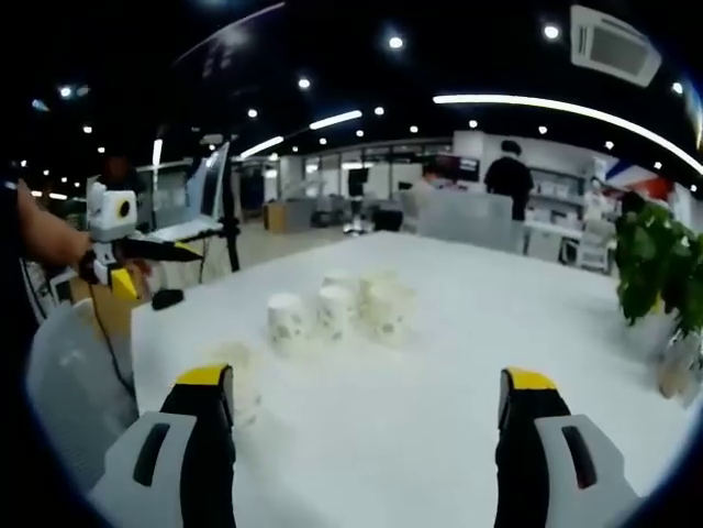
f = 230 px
I need the actual distance from pixel (x=281, y=189) to pixel (x=387, y=154), not the on-screen one. Answer in feet. Answer: 8.7
Determine whether pixel (x=300, y=80) is positioned at a distance of less than 20 ft from the camera. Answer: Yes
Looking at this photo, what's the depth of pixel (x=309, y=73)? Answer in feet. Answer: 7.9
Length of the straight line joining pixel (x=209, y=333) and pixel (x=309, y=73)? Answer in feet. Answer: 11.9
Let me check the distance from pixel (x=300, y=80) to pixel (x=402, y=152). Answer in feet. Answer: 11.0
